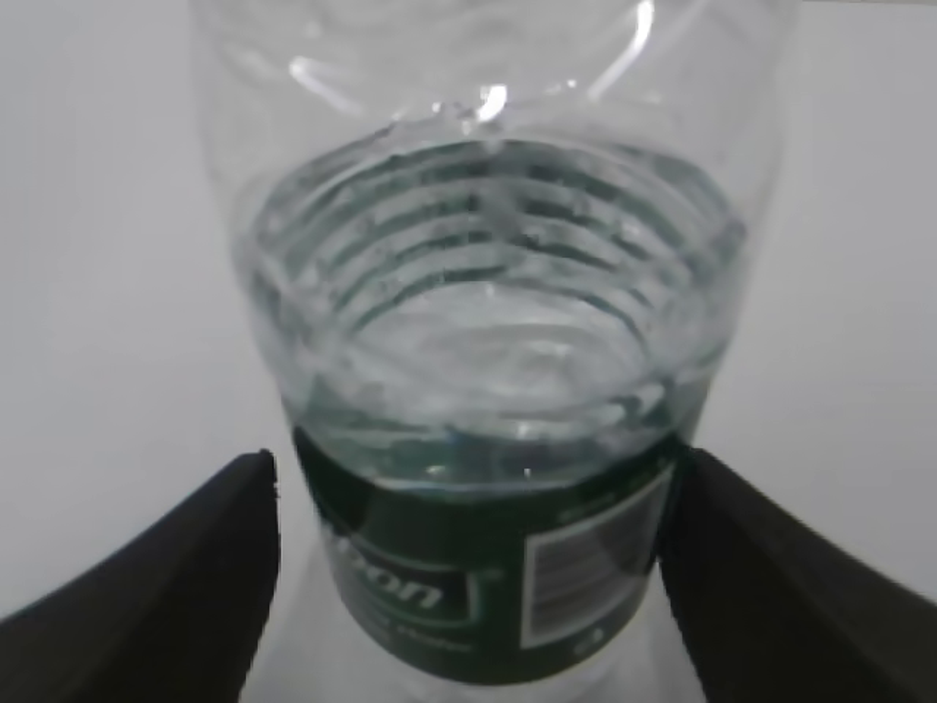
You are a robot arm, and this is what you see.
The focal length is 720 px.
What does the arm have to do, in the gripper's frame, to bring its fingertips to the bottle? No need to be exact. Reply in plain English.
In the end effector's own frame, reaching the bottle takes a move of 1 centimeter to the right, 1 centimeter up and 14 centimeters forward.
How far must the fingertips go to be at the dark green label at column 495, row 589? No need to be exact. Reply in plain English.
The dark green label at column 495, row 589 sits 3 centimeters from the gripper's fingertips.
